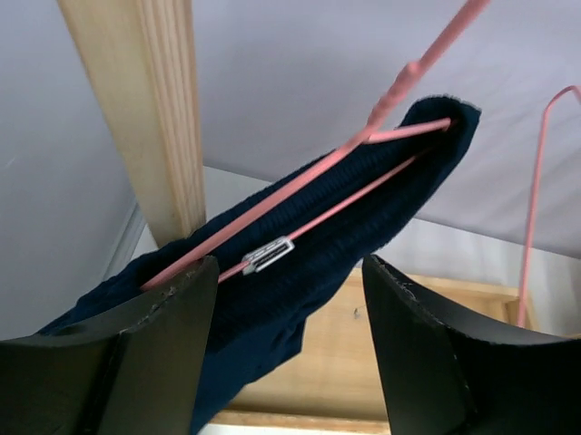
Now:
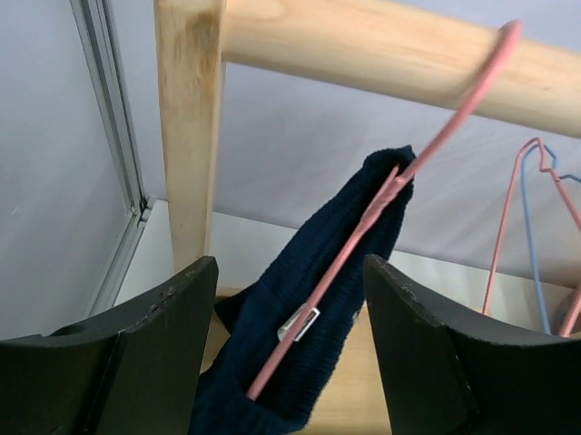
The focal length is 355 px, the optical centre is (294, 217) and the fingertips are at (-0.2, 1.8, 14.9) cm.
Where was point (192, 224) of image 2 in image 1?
[150, 154]
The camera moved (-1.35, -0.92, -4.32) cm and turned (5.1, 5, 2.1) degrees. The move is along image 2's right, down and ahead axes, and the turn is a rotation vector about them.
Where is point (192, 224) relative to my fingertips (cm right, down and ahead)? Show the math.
Same point in image 1: (150, 154)
Lens distortion: small
Without the rotation = (150, 154) rotated by (-5.1, -5, -2.1) degrees = (113, 190)
Parallax in x = 113 - 192 = -79 px
Pixels from centre = 113 - 294 = -181 px
Depth = (focal length × move right - pixels from centre × move ahead) / parallax = (355 × (-1.35) - (-181) × (-4.32)) / (-79) = (-479.25 - 781.92) / (-79) = -1261.17 / (-79) = 16.0 cm
Right of the camera = (x - centre x) × depth / focal length = (192 - 294) × 16.0 / 355 = -4.6 cm
Down from the camera = (y - centre y) × depth / focal length = (224 - 217) × 16.0 / 355 = 0.3 cm
From the fingertips = (right, down, depth) - fingertips = (-4.6, 0.3, 16.0) - (-0.2, 1.8, 14.9) = (-4.4, -1.5, 1.1) cm
Between the fingers? no
